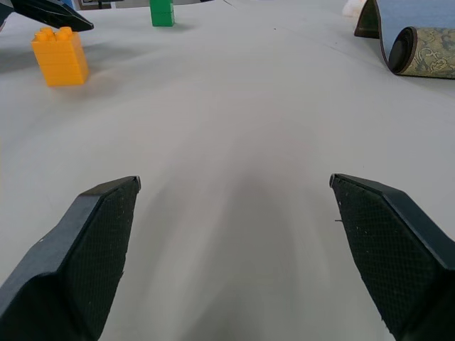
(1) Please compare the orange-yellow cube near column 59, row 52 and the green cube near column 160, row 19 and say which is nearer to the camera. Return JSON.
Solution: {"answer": "orange-yellow cube"}
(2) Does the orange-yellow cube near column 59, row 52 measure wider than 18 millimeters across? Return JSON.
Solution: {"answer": true}
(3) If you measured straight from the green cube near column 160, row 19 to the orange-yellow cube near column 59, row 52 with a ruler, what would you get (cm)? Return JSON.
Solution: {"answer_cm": 24.1}
